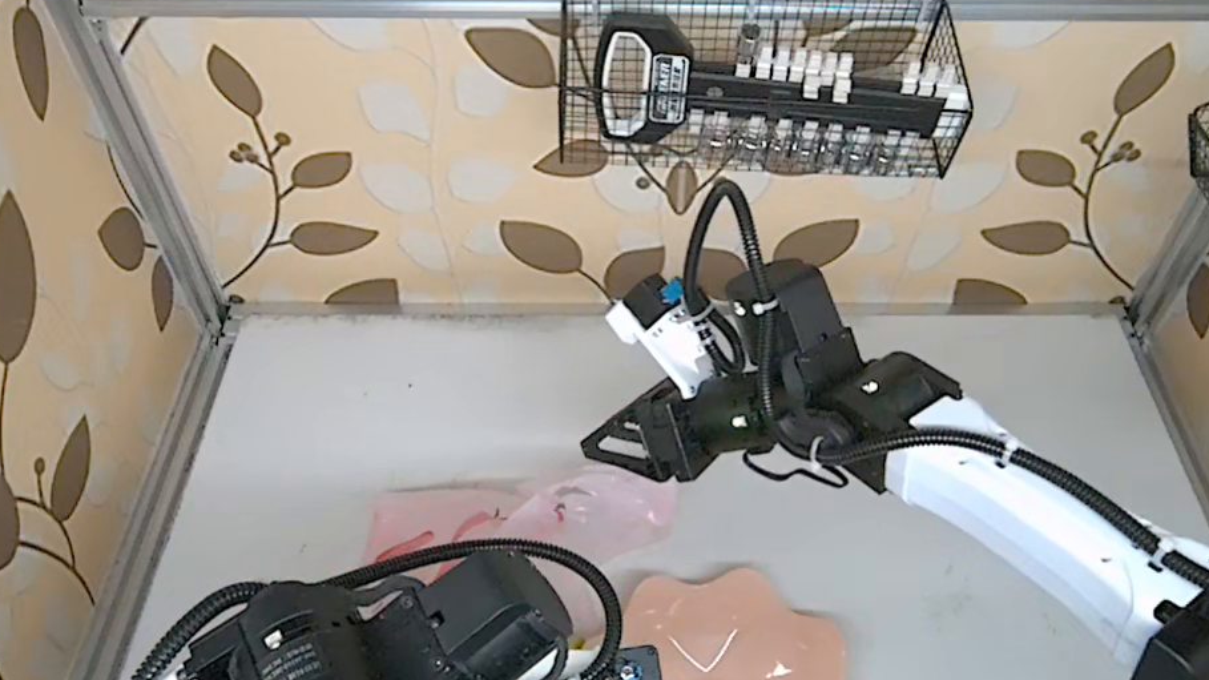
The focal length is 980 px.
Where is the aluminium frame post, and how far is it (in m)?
(117, 79), 1.006 m
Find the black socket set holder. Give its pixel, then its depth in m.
(651, 85), 0.857 m
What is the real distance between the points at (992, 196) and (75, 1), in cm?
97.9
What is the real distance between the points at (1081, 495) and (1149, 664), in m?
0.095
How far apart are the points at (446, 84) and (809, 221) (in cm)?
44.8
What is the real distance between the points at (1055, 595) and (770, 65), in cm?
50.6
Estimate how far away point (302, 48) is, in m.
0.993
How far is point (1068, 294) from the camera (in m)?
1.245
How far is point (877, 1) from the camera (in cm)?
91.7
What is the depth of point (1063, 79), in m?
1.008
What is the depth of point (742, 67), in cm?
83.6
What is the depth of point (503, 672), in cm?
48.3
